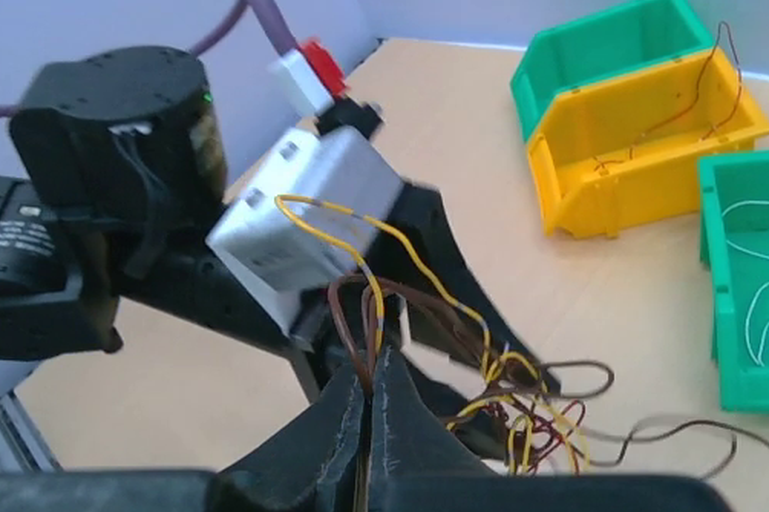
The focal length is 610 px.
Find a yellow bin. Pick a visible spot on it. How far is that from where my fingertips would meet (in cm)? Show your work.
Where the fingertips would meet: at (375, 364), depth ~ 14.9 cm
Yellow bin: at (616, 144), depth ~ 57.6 cm
Ahead = object depth - fingertip depth = 57.6 - 14.9 = 42.7 cm
Right of the fingertips ~ 21.6 cm
Down from the fingertips ~ -15.4 cm
Total distance = sqrt(ahead**2 + right**2 + down**2) = sqrt(42.7**2 + 21.6**2 + (-15.4)**2) = 50.3 cm
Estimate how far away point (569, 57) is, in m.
0.64
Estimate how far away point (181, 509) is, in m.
0.03
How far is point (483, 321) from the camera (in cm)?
26.2
